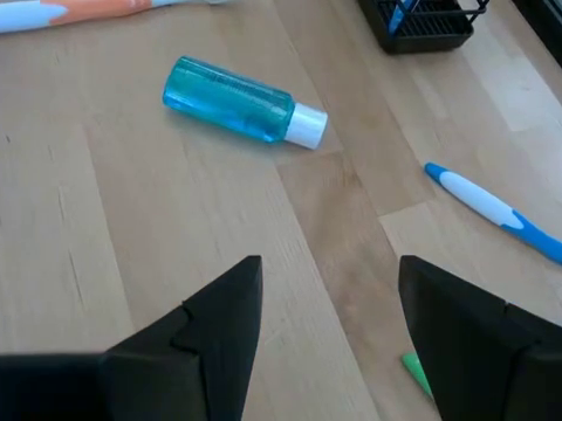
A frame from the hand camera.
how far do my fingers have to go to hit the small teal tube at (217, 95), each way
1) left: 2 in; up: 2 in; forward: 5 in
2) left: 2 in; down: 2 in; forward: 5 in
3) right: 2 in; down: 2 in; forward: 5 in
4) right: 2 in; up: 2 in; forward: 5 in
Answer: 1) left: 2 in; up: 2 in; forward: 5 in
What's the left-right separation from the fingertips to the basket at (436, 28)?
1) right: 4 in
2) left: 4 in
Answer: 1) right: 4 in
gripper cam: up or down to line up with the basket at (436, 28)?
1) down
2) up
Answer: 2) up
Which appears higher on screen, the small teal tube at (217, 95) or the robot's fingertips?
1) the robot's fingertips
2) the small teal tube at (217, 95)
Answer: 2) the small teal tube at (217, 95)
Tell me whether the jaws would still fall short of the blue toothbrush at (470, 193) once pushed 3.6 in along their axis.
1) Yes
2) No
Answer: 1) Yes
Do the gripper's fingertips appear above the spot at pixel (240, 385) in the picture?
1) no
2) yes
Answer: 2) yes
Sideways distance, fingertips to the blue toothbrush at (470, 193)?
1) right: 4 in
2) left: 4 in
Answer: 1) right: 4 in
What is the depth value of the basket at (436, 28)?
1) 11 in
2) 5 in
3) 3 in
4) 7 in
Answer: 1) 11 in
